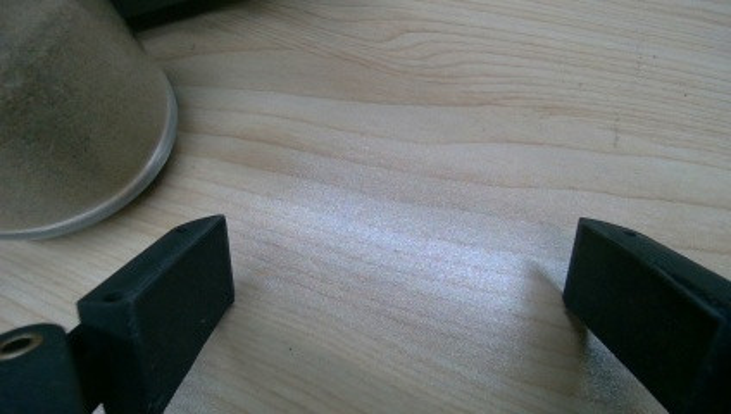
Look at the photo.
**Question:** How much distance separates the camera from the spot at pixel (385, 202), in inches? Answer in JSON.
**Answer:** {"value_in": 4.6}

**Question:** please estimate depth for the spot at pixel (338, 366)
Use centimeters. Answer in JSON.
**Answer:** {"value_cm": 9.2}

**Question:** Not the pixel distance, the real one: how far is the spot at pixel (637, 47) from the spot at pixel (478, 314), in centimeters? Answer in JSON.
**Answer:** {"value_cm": 11.8}

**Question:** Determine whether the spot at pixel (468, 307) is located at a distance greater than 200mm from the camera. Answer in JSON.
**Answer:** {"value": false}

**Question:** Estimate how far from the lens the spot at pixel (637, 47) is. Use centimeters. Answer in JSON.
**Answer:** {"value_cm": 13.7}

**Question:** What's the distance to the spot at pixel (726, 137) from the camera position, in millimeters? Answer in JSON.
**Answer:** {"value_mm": 120}

